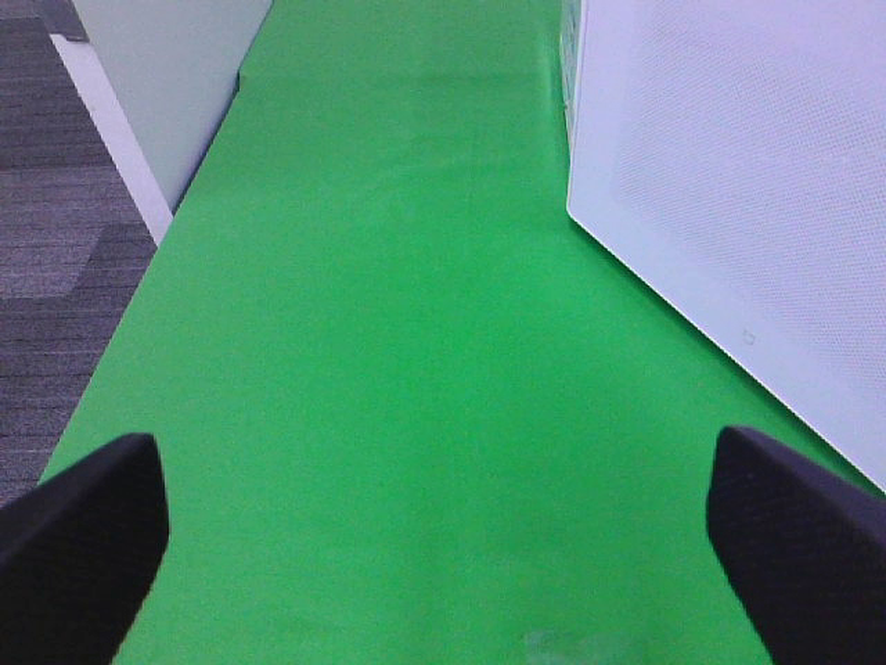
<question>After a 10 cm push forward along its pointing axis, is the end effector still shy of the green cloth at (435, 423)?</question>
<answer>yep</answer>
